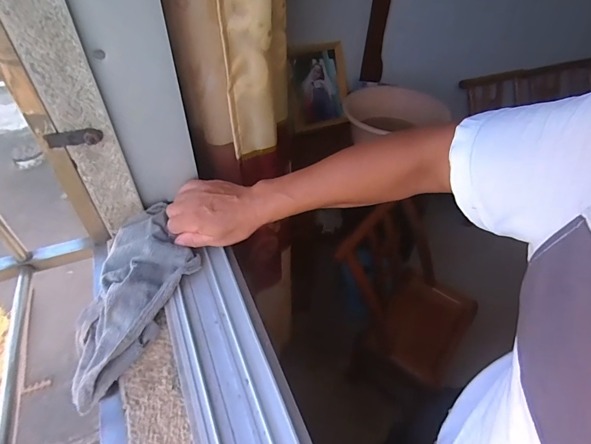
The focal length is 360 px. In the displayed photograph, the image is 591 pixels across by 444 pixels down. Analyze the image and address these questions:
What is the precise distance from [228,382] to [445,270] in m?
1.09

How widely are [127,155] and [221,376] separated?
0.30 meters

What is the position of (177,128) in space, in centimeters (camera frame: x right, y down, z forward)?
(-15.0, -12.0, 46.4)

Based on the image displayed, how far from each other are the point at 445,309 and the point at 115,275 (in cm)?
108.7

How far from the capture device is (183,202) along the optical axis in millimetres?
484

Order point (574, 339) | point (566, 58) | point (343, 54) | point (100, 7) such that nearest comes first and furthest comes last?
point (574, 339)
point (100, 7)
point (343, 54)
point (566, 58)

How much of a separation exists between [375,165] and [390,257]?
96.4cm

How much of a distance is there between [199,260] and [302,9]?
0.97 m

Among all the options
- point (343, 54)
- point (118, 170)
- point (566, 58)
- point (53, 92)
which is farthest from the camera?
point (566, 58)

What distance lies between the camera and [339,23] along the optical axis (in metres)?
1.20

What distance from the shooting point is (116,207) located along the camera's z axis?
0.54 metres

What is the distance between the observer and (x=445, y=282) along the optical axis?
1284 mm

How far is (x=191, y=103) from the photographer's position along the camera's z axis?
1.888 ft

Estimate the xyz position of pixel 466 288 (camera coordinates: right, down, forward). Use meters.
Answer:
(0.606, 0.236, 1.254)

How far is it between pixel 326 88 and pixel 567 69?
1472 mm

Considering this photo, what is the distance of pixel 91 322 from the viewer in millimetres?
467

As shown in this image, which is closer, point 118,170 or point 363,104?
point 118,170

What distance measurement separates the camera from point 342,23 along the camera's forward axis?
1.21 metres

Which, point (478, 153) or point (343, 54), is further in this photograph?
point (343, 54)

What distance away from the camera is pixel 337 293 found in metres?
1.25

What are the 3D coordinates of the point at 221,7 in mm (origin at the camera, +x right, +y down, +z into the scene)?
(-90, -264, 443)

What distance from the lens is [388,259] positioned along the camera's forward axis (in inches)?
51.44
